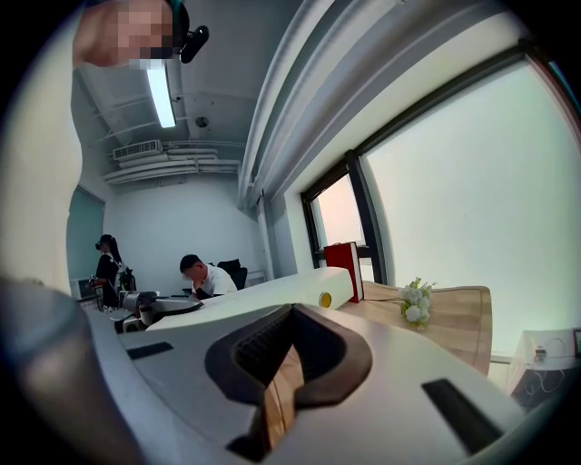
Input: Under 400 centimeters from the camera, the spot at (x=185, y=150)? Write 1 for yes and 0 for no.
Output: 1
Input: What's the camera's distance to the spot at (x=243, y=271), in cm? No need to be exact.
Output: about 176 centimeters
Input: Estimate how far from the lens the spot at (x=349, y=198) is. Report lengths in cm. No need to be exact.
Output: about 126 centimeters
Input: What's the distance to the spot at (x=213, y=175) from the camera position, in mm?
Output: about 2448 millimeters
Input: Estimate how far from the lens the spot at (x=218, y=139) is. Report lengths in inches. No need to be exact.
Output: about 86 inches
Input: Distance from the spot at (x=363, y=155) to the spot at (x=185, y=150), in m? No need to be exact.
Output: about 2.78 meters
